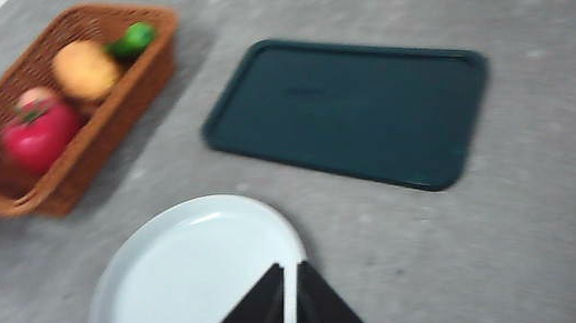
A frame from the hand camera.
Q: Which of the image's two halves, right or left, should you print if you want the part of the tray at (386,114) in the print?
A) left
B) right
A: B)
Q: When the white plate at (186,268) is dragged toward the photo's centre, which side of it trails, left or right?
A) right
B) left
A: B)
